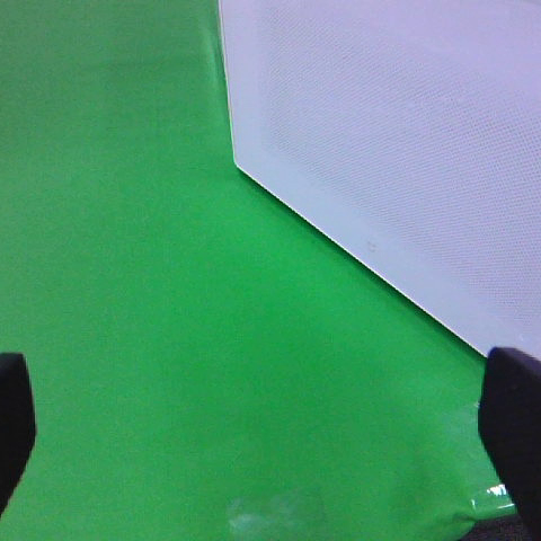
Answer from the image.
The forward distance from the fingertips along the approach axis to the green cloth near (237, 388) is 23 cm.
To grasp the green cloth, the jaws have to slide left.
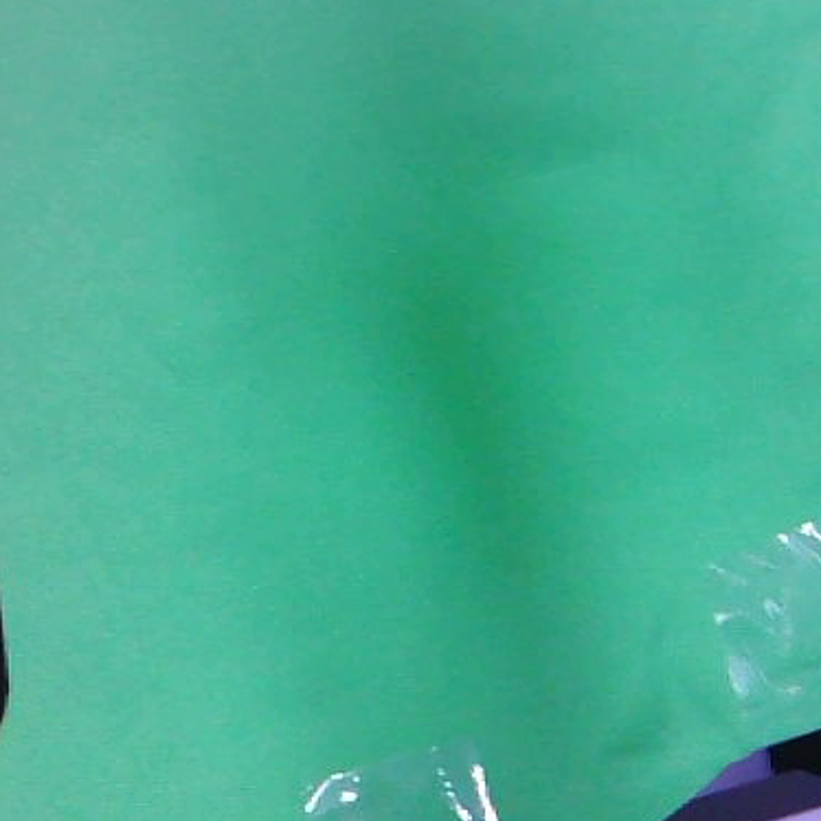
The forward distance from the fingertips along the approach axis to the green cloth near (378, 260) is 22 cm.
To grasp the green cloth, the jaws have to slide left.
